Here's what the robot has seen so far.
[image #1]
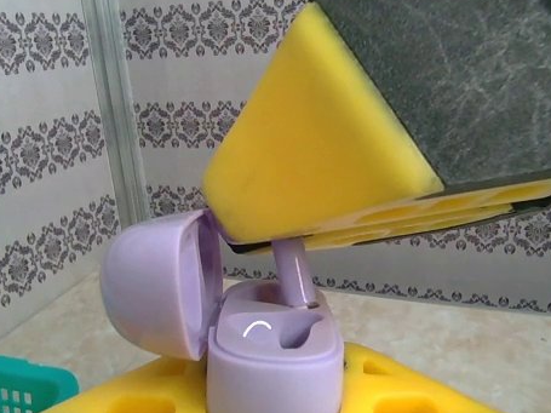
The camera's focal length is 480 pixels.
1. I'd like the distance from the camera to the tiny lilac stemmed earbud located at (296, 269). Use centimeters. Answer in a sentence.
The tiny lilac stemmed earbud located at (296, 269) is at a depth of 8.5 centimetres.
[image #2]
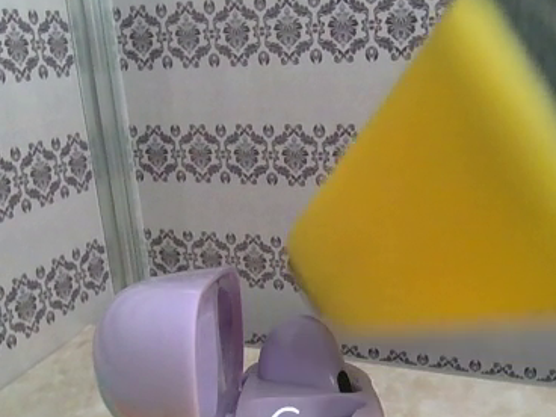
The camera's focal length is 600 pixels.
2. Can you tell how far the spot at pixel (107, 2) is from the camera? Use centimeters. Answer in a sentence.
The depth at the spot at pixel (107, 2) is 70.6 centimetres.
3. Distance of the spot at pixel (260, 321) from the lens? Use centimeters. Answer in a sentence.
The spot at pixel (260, 321) sits 75.4 centimetres from the camera.
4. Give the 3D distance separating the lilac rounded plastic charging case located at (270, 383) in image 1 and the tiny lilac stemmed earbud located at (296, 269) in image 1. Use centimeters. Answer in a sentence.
The distance from the lilac rounded plastic charging case located at (270, 383) in image 1 to the tiny lilac stemmed earbud located at (296, 269) in image 1 is 2.7 centimetres.
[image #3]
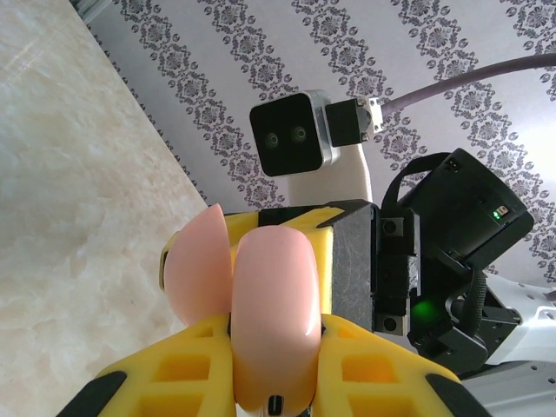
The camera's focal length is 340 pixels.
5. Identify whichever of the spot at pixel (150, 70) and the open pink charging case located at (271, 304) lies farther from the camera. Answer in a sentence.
Depth comparison of the spot at pixel (150, 70) and the open pink charging case located at (271, 304): the farther is the spot at pixel (150, 70).
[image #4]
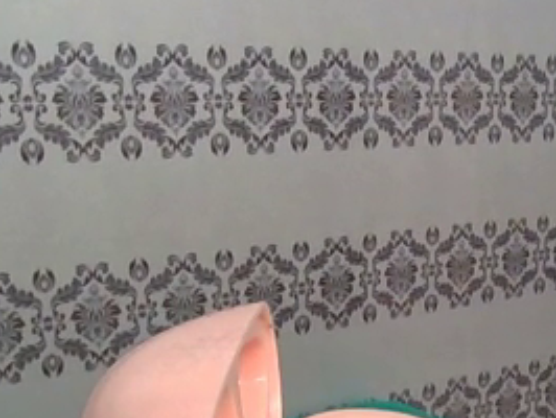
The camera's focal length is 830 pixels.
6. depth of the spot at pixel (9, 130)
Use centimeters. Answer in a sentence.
The estimated depth of the spot at pixel (9, 130) from the camera is 50.5 centimetres.
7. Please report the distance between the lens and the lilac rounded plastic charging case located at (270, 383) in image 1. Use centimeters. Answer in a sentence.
Seen from the camera, the lilac rounded plastic charging case located at (270, 383) in image 1 lies at a depth of 6.1 centimetres.
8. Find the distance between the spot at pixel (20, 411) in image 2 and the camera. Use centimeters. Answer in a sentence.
Seen from the camera, the spot at pixel (20, 411) in image 2 lies at a depth of 57.2 centimetres.
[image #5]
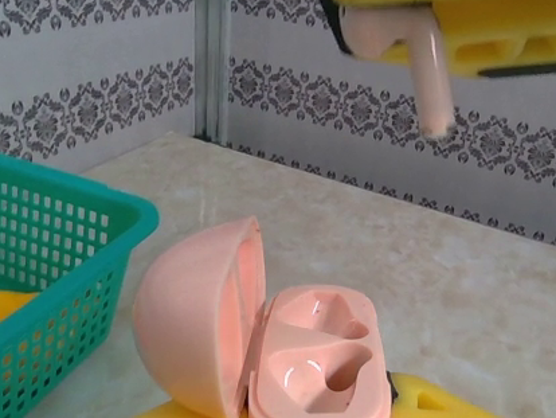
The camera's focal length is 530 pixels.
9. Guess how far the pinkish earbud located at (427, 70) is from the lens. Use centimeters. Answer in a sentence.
The range from the camera to the pinkish earbud located at (427, 70) is 8.8 centimetres.
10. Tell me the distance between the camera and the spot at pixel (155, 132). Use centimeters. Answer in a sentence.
The spot at pixel (155, 132) sits 75.7 centimetres from the camera.
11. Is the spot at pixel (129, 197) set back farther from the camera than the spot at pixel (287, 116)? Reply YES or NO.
NO
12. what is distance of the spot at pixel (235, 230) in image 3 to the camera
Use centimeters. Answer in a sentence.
The spot at pixel (235, 230) in image 3 lies at roughly 16.2 centimetres from the camera.
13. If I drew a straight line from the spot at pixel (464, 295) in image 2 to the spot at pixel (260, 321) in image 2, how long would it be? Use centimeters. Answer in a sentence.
The direct distance between the spot at pixel (464, 295) in image 2 and the spot at pixel (260, 321) in image 2 works out to 70.7 centimetres.
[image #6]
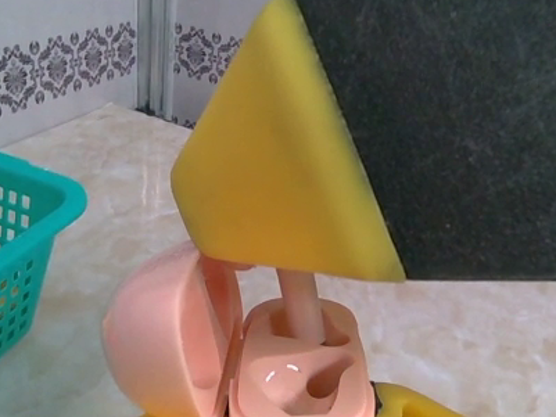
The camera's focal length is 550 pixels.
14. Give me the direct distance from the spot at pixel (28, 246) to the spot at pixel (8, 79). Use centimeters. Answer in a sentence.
The spot at pixel (8, 79) lies at a distance from the spot at pixel (28, 246) of about 36.2 centimetres.
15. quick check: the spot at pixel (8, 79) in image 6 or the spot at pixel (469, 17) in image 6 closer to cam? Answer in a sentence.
Comparing the spot at pixel (8, 79) in image 6 with the spot at pixel (469, 17) in image 6, the nearer to the camera is the spot at pixel (469, 17) in image 6.
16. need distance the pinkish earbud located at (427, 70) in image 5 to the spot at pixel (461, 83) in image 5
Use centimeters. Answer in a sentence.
The vector from the pinkish earbud located at (427, 70) in image 5 to the spot at pixel (461, 83) in image 5 has a length of 60.5 centimetres.
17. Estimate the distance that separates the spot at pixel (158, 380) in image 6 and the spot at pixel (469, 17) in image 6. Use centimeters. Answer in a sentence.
The direct distance between the spot at pixel (158, 380) in image 6 and the spot at pixel (469, 17) in image 6 works out to 5.5 centimetres.
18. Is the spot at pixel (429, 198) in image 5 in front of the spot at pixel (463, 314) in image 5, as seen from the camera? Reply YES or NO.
NO
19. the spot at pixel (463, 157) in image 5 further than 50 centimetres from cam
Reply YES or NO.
YES
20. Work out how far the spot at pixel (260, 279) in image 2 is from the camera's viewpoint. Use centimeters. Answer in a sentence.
The camera sees the spot at pixel (260, 279) in image 2 at a depth of 73.8 centimetres.
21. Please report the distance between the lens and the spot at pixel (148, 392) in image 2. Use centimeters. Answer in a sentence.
The spot at pixel (148, 392) in image 2 is at a depth of 6.3 centimetres.
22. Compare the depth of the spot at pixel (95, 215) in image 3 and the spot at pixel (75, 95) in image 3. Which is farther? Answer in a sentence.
For the spot at pixel (95, 215) in image 3 versus the spot at pixel (75, 95) in image 3, the deeper object is the spot at pixel (75, 95) in image 3.
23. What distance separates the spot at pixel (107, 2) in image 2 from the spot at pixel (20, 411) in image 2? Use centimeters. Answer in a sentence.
The segment joining the spot at pixel (107, 2) in image 2 and the spot at pixel (20, 411) in image 2 has a length of 45.7 centimetres.
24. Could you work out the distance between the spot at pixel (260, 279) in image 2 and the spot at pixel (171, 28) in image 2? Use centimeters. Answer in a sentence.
The distance of the spot at pixel (260, 279) in image 2 from the spot at pixel (171, 28) in image 2 is about 31.2 centimetres.
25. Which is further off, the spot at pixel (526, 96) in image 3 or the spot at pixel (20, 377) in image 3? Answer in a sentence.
Depth comparison of the spot at pixel (526, 96) in image 3 and the spot at pixel (20, 377) in image 3: the farther is the spot at pixel (526, 96) in image 3.
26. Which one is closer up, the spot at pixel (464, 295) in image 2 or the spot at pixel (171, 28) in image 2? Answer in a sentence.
Of the spot at pixel (464, 295) in image 2 and the spot at pixel (171, 28) in image 2, the lower depth value goes to the spot at pixel (464, 295) in image 2.
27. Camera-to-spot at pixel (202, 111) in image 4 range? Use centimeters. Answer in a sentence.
The spot at pixel (202, 111) in image 4 is at a depth of 55.7 centimetres.
